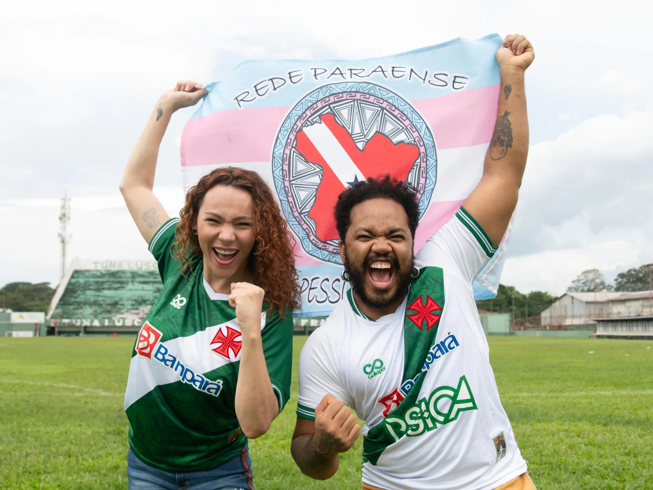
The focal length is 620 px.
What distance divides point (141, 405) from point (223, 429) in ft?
1.14

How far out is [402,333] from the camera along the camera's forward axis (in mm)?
2450

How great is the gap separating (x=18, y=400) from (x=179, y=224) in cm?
1029

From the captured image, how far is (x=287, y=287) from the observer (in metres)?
2.65

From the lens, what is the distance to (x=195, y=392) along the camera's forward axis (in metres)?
2.41

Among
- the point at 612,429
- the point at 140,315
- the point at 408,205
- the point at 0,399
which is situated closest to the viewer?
the point at 408,205

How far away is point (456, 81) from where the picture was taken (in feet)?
11.8

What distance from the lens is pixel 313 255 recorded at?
3.61 m

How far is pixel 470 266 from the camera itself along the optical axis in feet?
9.20

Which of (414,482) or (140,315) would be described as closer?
(414,482)

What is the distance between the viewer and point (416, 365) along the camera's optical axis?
2355 millimetres

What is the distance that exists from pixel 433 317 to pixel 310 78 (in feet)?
6.32

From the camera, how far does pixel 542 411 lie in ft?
31.7

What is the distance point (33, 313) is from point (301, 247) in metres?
68.9

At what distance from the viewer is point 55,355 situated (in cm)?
2561

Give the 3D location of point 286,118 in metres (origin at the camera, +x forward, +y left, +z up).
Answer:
(3.76, 0.24, 0.76)

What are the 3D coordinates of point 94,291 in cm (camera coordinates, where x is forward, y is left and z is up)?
(7246, 2752, -548)

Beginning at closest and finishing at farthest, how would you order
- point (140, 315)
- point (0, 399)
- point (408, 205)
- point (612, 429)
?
point (408, 205) → point (612, 429) → point (0, 399) → point (140, 315)

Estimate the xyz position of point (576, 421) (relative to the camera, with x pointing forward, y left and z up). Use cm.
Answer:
(880, -351, -248)

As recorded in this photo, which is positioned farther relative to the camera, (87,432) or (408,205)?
(87,432)

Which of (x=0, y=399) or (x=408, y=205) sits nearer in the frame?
(x=408, y=205)

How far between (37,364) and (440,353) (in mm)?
20984

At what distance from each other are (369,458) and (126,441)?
19.3 ft
